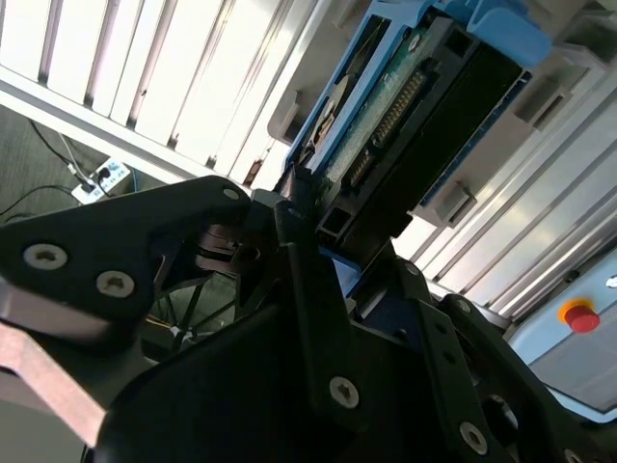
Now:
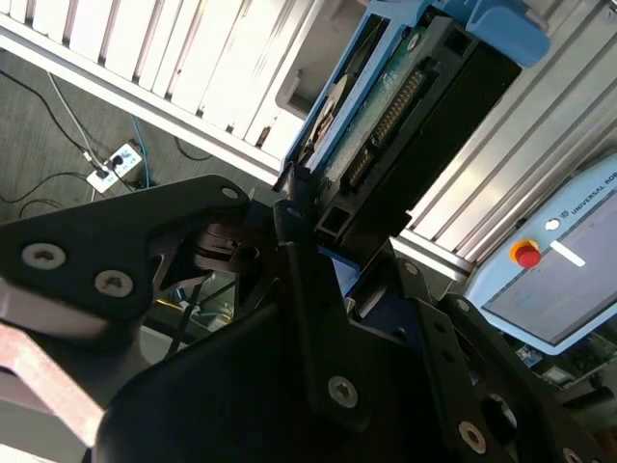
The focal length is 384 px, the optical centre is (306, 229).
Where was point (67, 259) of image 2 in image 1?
on the gripper
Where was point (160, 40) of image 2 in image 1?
[117, 53]
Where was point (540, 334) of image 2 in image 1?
[586, 400]
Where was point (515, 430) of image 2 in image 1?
on the gripper
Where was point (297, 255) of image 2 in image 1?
on the gripper
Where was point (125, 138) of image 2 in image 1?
hidden
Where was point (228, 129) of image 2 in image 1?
[209, 164]
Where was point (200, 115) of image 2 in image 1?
[172, 145]
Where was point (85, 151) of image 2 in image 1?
[69, 163]
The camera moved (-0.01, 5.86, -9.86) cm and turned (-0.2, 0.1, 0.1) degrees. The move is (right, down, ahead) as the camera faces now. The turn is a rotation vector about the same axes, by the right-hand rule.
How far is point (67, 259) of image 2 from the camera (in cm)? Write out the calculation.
Match in image 1: it moves with the camera, so can't triangulate
Depth by eye ≈ 6.7 cm
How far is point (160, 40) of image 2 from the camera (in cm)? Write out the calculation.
Match in image 1: (117, 53)
Lens distortion: small
Corrected for the turn = (117, 53) rotated by (0.2, -0.1, -0.1) degrees = (116, 52)
Parallax in x = 116 − 160 = -44 px
Pixels from centre = 116 − 306 = -190 px
Depth = (focal length × move right − pixels from centre × move ahead) ÷ parallax = (384 × (-0.01) − (-190) × (-9.86)) ÷ (-44) = (-3.84 − 1873.4) ÷ (-44) = -1877.24 ÷ (-44) = 42.7 cm
